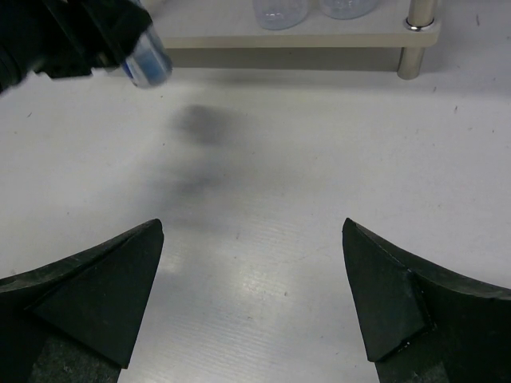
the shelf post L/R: right
